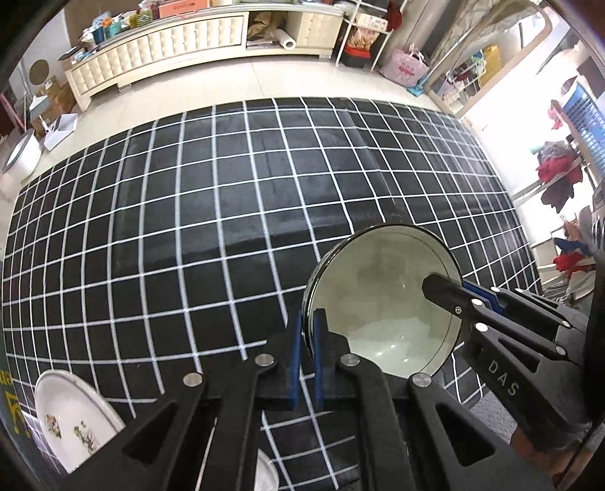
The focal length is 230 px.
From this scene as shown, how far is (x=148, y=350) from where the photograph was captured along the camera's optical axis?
0.649ft

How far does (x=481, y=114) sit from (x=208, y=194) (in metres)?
2.05

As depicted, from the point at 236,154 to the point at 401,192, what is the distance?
0.824 feet

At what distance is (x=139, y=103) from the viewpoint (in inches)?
32.79

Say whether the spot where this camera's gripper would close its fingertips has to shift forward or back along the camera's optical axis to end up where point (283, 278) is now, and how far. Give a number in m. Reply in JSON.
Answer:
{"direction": "forward", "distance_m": 0.125}

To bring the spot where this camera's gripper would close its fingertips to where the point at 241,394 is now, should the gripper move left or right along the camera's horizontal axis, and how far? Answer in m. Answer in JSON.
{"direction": "left", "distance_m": 0.019}

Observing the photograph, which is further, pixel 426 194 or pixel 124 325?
pixel 426 194

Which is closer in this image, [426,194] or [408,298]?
[408,298]

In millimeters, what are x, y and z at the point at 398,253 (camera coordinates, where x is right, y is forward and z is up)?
(60, 144, 0)

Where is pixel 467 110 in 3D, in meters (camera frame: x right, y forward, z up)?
(1.227, 1.184, 1.092)

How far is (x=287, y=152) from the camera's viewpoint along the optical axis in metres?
0.31

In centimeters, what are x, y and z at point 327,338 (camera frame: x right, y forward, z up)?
(0.9, 9.2, -3.5)

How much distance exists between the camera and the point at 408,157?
1.192 feet

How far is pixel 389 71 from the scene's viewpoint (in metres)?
1.25

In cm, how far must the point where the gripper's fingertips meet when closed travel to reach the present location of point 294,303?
12.1

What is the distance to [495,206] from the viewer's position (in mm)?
392

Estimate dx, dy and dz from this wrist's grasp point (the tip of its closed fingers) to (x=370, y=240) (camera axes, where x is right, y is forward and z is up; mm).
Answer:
(38, 2, 43)

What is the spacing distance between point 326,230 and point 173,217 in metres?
0.19

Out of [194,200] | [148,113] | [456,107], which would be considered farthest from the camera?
[456,107]

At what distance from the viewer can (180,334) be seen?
0.21 meters

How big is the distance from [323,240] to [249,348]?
15.1cm

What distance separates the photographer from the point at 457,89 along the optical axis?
1.56 m

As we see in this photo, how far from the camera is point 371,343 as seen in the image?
0.15 metres

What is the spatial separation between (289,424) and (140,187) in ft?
1.16

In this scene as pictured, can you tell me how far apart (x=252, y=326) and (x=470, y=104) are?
199.5 centimetres

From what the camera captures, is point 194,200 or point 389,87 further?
point 389,87

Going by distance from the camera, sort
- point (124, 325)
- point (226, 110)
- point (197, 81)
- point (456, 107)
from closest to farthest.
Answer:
point (124, 325)
point (226, 110)
point (197, 81)
point (456, 107)
